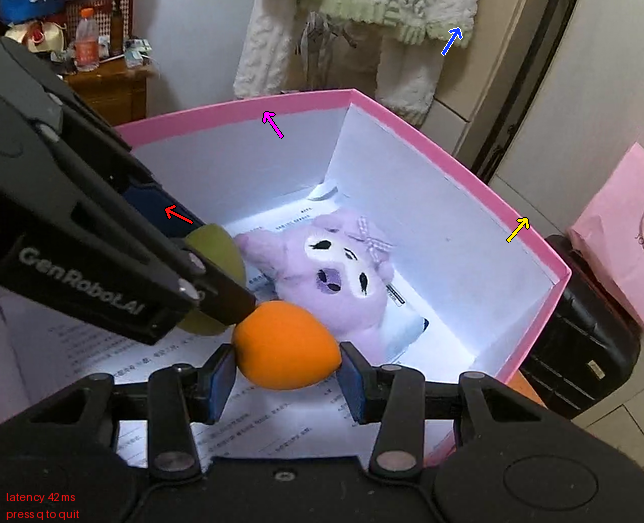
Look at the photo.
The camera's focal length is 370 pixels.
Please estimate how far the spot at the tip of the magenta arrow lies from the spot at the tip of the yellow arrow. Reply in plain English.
Close to 0.824 meters.
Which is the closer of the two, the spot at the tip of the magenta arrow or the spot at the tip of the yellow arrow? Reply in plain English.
Looks like the spot at the tip of the magenta arrow.
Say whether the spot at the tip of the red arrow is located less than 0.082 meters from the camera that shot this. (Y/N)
N
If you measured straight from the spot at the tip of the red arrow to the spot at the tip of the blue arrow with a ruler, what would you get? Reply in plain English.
Close to 0.915 meters.
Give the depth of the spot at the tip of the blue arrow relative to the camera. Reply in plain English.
0.762 meters.
